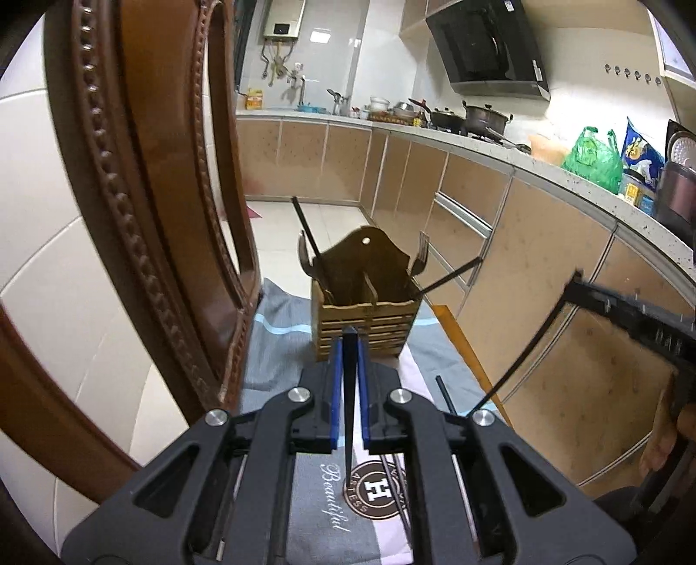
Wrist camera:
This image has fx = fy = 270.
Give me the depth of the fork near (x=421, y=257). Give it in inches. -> roughly 14.2 in
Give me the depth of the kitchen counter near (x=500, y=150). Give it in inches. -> roughly 27.7 in
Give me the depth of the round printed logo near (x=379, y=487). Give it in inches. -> roughly 9.4 in
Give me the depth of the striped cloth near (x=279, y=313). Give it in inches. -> roughly 18.6 in
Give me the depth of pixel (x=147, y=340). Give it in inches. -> roughly 5.7 in
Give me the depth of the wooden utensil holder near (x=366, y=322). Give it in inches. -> roughly 13.9 in
